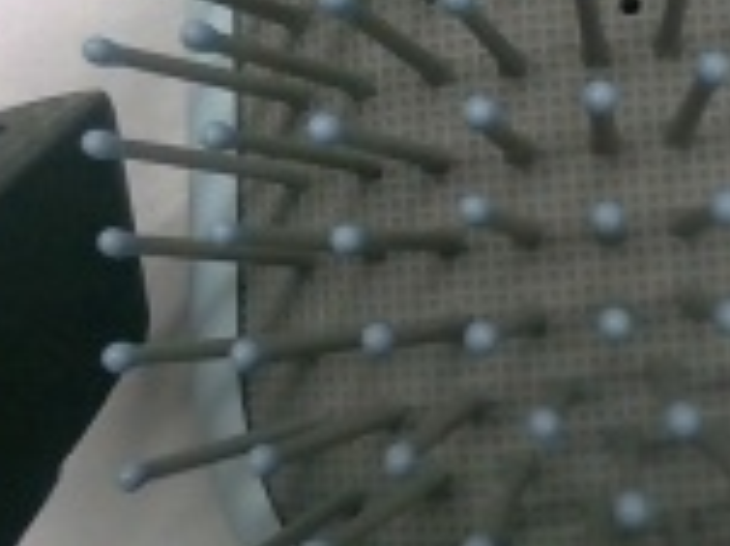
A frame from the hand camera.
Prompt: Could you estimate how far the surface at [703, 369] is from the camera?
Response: 6.9 cm.

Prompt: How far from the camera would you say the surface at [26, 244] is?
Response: 6.7 cm.

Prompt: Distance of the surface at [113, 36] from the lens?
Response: 10.8 cm.

